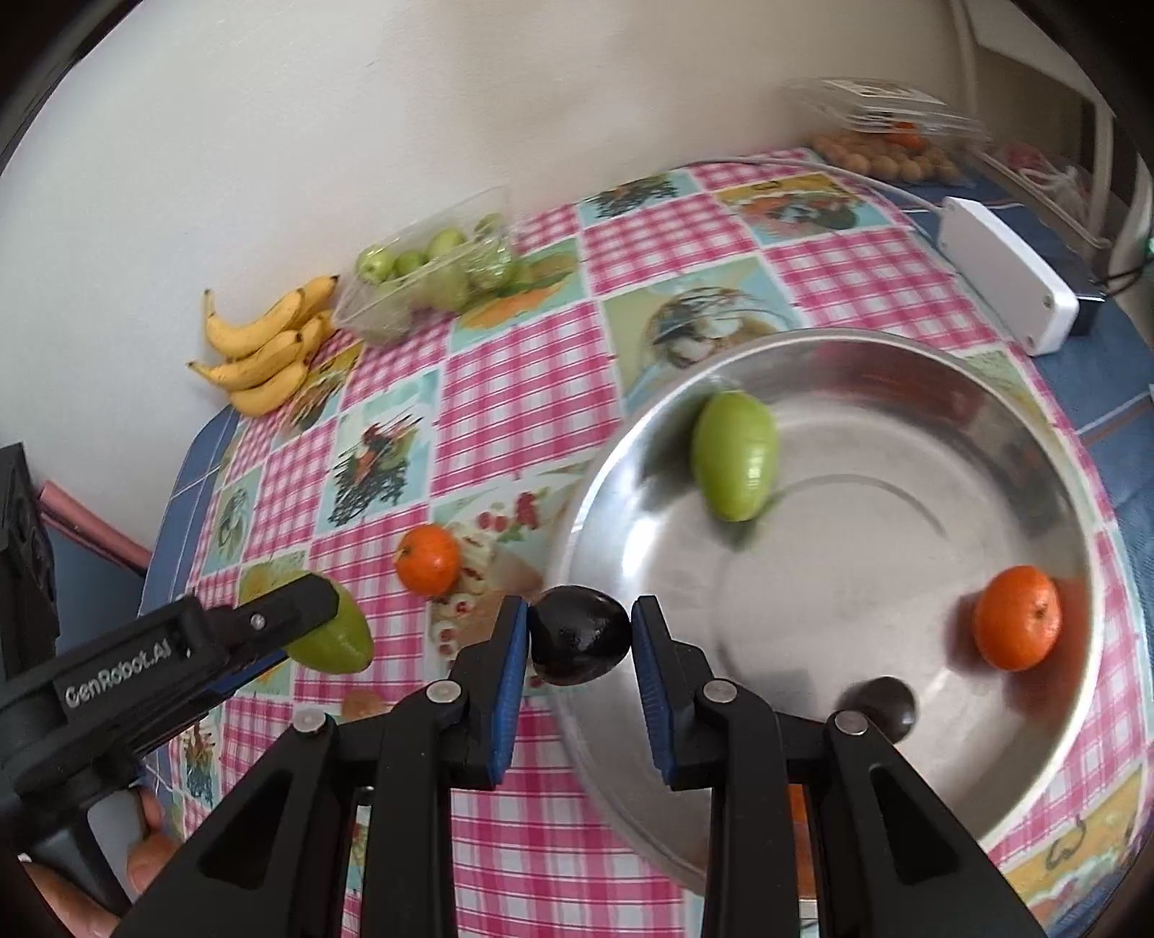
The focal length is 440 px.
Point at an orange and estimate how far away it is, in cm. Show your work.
Position in the image: (426, 561)
Edges: (412, 592), (444, 528)
Size in the image = √((444 - 412)² + (592 - 528)²) = 72 px
Actual size ≈ 3.6 cm
Depth = focal length × actual size / size in the image = 440 × 3.6 / 72 = 22.0 cm
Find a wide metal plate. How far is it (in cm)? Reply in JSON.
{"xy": [915, 483], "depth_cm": 15.2}
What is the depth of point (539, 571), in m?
0.21
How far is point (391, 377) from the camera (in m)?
0.34
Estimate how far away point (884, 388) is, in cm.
16.3
